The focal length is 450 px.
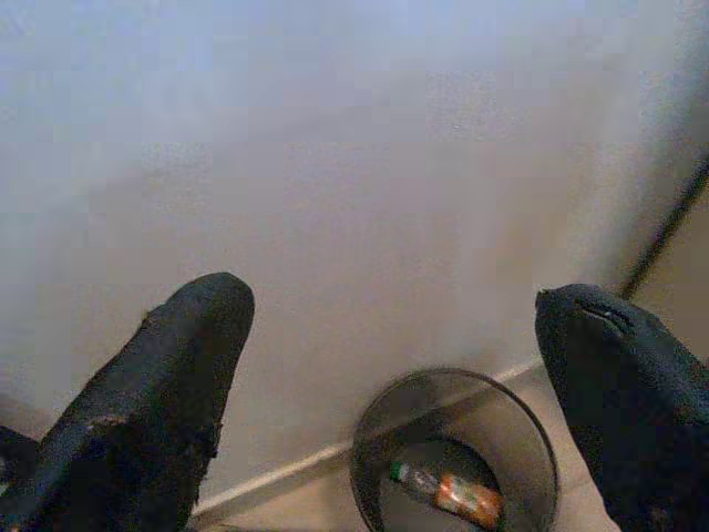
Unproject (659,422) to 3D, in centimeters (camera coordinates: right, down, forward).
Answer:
(4.4, 2.2, 6.5)

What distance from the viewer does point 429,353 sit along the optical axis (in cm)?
61.6

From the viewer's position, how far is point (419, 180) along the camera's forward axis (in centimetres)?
36.7

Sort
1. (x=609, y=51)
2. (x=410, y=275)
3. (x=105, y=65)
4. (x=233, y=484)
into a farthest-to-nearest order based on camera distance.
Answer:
(x=233, y=484) > (x=410, y=275) > (x=609, y=51) > (x=105, y=65)

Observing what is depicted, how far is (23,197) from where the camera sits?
0.254m

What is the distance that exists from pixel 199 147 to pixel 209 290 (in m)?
0.209

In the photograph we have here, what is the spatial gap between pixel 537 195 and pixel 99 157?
0.374 metres

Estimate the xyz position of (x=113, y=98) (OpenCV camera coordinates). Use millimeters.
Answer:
(-124, -87, 234)

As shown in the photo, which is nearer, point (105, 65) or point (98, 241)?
point (105, 65)

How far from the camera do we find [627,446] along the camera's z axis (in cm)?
7.1

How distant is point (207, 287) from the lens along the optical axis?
0.090 m

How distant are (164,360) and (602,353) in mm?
71

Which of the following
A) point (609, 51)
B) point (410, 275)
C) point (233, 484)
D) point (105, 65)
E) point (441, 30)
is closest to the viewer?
point (105, 65)

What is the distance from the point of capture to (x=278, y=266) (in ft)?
1.234

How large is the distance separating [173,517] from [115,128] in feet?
0.763

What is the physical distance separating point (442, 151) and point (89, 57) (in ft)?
0.783

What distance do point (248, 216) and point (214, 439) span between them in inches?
10.19

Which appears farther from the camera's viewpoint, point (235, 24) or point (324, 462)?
point (324, 462)

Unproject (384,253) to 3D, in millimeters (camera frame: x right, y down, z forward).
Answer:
(27, -13, 420)

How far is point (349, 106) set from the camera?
0.957 feet

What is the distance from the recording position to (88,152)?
249 mm

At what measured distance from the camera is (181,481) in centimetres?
7.0

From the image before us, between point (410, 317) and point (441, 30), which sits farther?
point (410, 317)
